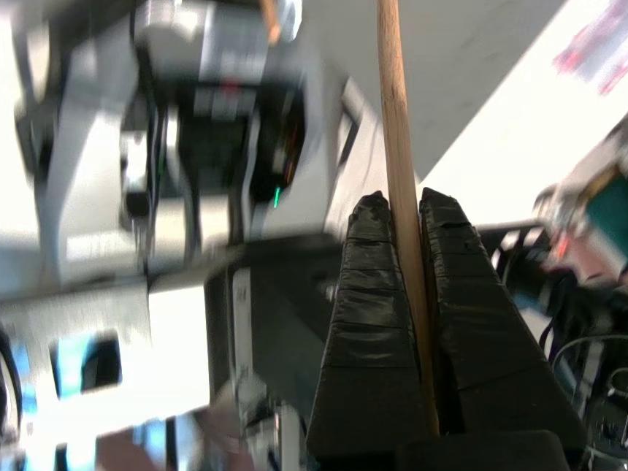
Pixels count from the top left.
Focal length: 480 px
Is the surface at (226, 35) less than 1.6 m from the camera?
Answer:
yes
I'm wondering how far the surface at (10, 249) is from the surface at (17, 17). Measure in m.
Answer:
0.579 m
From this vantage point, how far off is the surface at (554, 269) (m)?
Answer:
0.622 m
